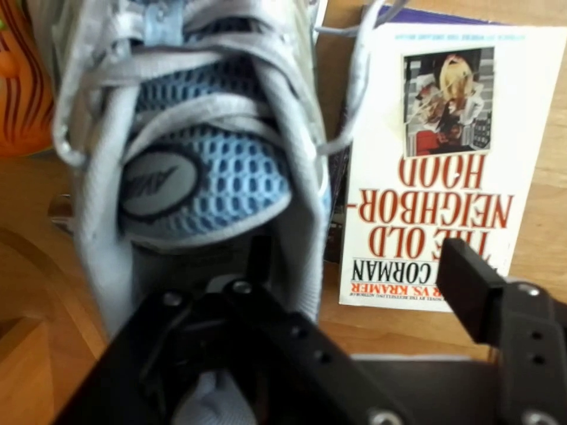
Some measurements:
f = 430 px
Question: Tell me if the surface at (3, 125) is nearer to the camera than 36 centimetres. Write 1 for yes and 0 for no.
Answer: 1

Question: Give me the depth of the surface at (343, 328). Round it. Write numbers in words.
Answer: Thirty-six centimetres.

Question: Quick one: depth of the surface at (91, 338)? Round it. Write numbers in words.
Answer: Thirty-eight centimetres.

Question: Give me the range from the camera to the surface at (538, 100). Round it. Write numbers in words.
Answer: Twenty-four centimetres.

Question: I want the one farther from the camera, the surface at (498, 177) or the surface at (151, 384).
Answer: The surface at (498, 177).

